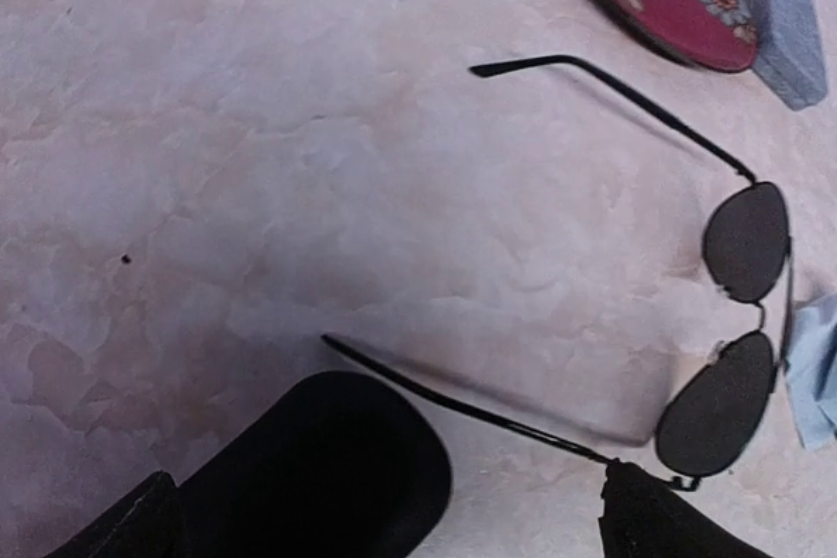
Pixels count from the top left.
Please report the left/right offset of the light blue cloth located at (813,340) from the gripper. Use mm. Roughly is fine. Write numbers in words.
two hundred forty-one millimetres to the right
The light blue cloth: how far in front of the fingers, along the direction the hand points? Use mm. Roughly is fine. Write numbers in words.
one hundred one millimetres
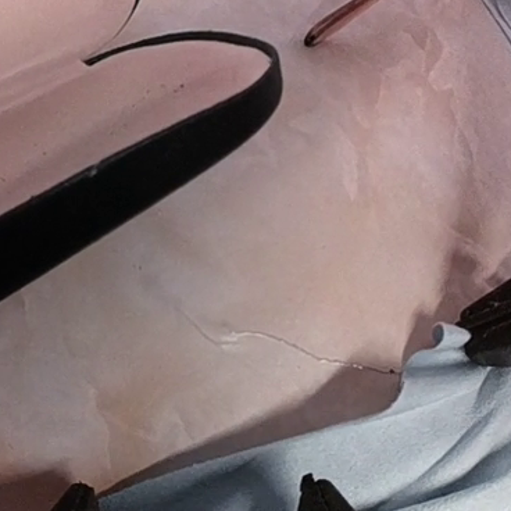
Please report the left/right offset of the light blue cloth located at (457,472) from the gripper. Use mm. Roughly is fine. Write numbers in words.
sixty-eight millimetres to the right
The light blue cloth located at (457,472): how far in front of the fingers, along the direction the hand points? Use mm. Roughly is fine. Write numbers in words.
ten millimetres
